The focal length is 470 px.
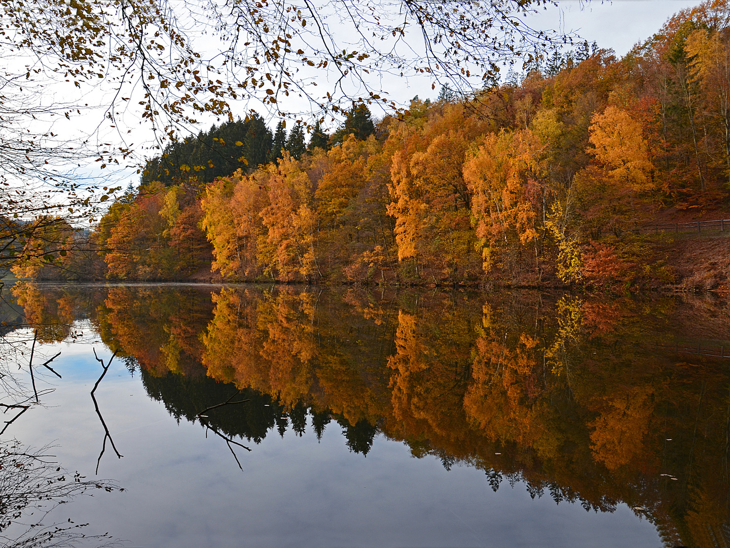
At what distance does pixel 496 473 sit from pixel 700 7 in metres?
51.8

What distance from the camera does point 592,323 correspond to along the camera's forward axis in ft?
42.7

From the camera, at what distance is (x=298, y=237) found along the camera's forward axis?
128 feet

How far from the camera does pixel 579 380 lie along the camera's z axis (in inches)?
285

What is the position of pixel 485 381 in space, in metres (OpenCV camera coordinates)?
(1.86, 1.66, 7.31)

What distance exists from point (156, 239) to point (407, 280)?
32.9 metres

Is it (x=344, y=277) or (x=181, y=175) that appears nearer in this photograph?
(x=181, y=175)

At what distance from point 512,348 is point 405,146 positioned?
26451mm

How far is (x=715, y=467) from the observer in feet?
13.8

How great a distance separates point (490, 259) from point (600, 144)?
9.05 m

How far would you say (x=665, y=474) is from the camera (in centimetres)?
415

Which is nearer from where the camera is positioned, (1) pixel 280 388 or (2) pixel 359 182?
(1) pixel 280 388

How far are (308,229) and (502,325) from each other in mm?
27064

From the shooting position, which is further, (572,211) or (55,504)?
(572,211)

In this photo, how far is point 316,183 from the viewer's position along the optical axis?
42038 millimetres

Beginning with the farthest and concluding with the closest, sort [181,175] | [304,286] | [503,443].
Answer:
[304,286], [181,175], [503,443]

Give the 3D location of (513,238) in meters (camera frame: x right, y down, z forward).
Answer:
(8.51, -2.06, 27.36)

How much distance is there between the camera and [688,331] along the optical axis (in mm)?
11298

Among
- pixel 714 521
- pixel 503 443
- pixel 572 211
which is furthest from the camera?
pixel 572 211

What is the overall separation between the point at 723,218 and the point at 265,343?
27598mm

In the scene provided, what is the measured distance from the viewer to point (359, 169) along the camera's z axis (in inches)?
1537

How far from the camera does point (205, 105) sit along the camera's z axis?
5.56 meters

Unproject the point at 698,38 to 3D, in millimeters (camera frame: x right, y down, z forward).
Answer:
(21867, -15448, 31574)
